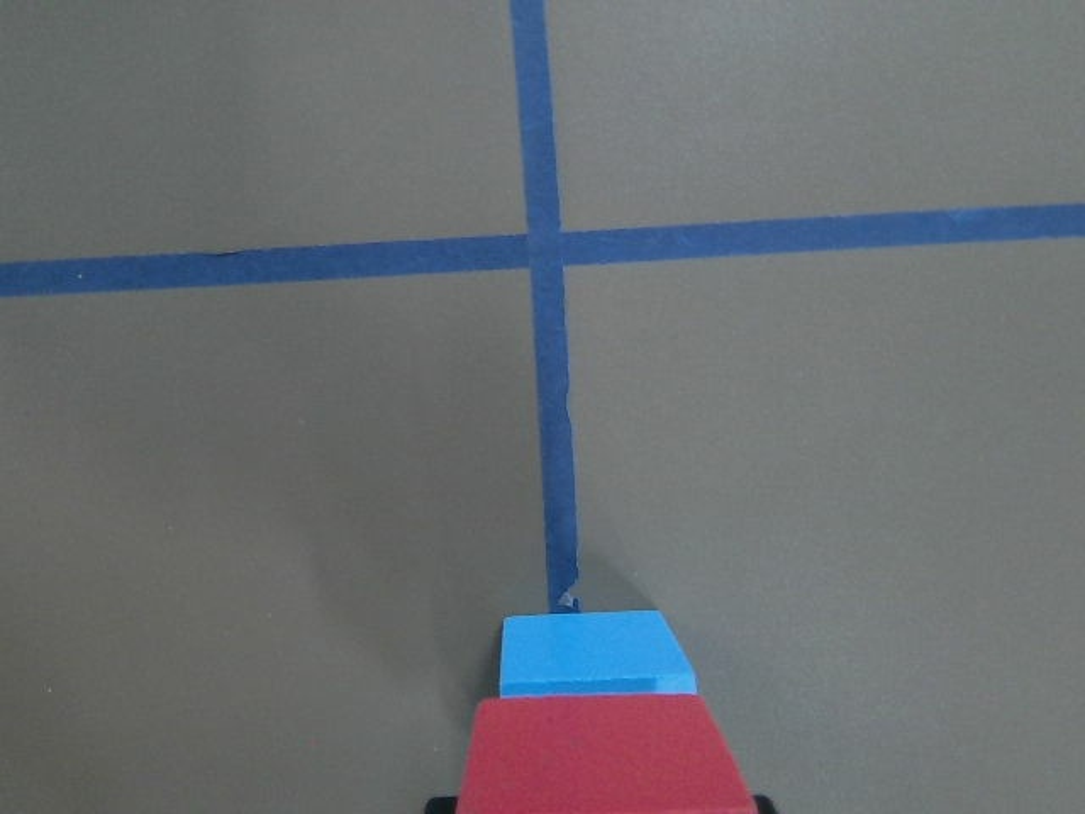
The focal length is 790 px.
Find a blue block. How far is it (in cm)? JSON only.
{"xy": [594, 652], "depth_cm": 20.9}
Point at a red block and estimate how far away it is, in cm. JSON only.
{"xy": [609, 753], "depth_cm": 14.5}
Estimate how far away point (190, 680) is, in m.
0.24
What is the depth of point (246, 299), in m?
0.23
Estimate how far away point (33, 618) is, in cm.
23.7
